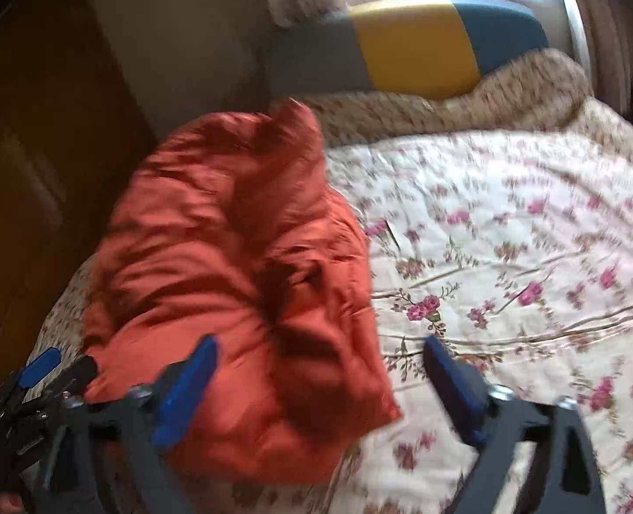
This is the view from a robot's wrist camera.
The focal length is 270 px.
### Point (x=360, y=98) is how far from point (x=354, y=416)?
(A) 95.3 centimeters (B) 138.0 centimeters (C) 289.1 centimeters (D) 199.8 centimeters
A

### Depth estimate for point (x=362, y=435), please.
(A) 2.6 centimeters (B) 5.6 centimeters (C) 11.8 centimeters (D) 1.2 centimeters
C

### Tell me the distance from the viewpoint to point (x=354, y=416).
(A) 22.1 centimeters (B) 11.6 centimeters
B

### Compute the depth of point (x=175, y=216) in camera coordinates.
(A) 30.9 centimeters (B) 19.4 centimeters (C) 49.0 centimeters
B

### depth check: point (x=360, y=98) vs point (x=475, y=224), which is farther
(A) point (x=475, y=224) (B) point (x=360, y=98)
B

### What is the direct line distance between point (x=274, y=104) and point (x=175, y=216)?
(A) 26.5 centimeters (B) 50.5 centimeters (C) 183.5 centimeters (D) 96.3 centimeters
D

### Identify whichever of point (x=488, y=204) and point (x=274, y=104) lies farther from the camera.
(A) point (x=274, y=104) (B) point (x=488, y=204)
A

